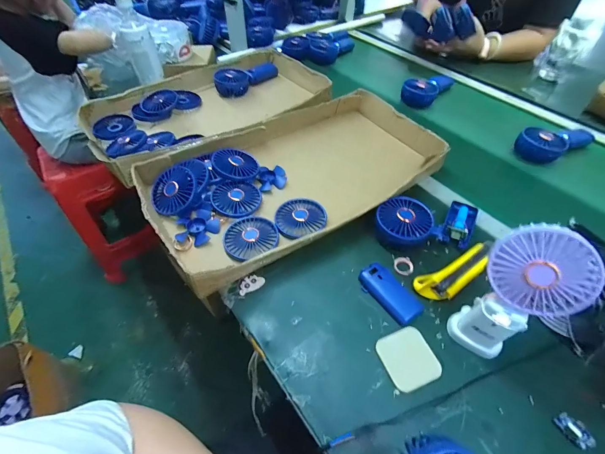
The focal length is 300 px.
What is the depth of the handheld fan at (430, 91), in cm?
80.6
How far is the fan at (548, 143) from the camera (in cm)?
64.9
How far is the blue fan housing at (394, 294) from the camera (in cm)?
43.5
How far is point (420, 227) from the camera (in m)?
0.472
